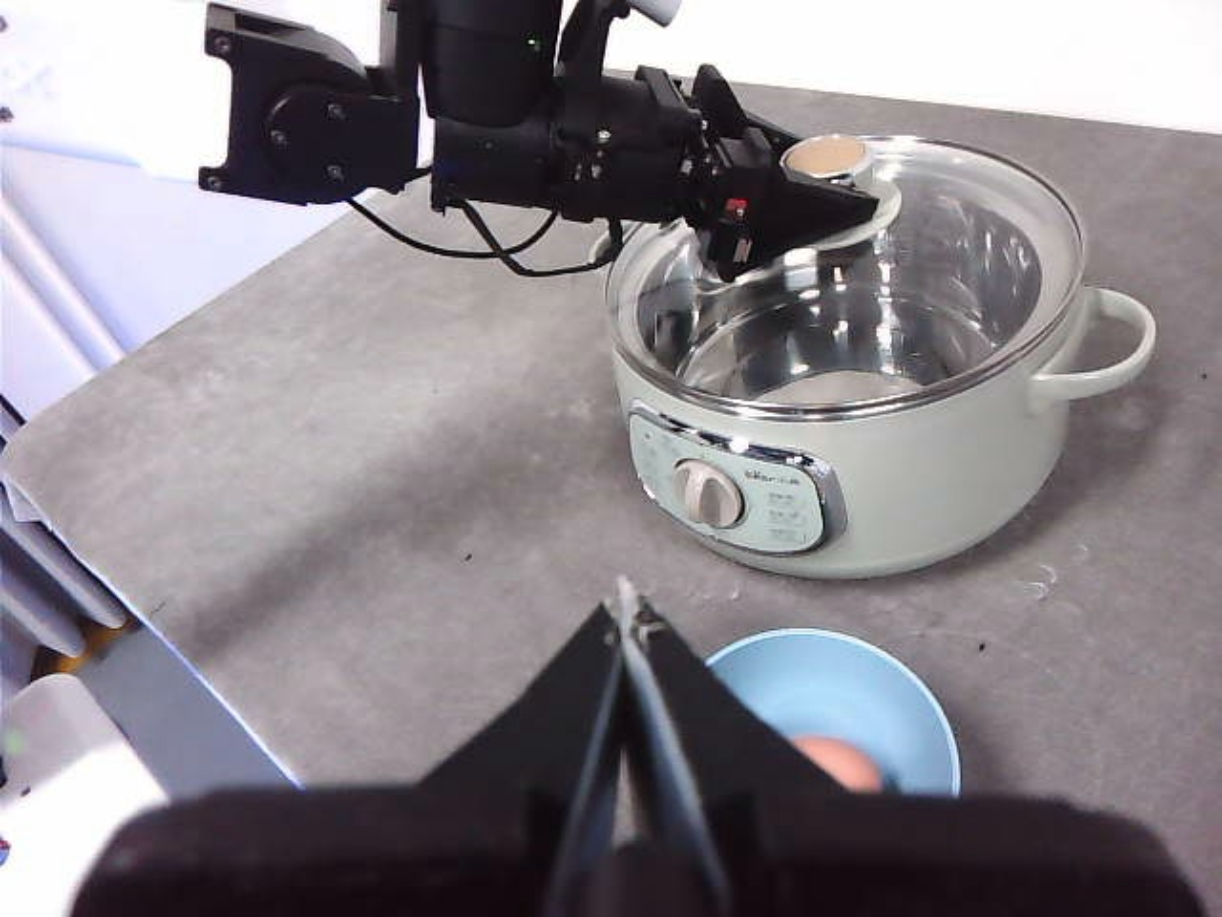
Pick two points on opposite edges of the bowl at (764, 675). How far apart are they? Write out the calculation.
Real size ≈ 10.2 cm
Edge pixels: (732, 644), (959, 753)
Size in pixels = √((959 − 732)² + (753 − 644)²) = 252 px
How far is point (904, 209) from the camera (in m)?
0.495
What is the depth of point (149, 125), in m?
0.321
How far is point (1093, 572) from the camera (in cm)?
44.1
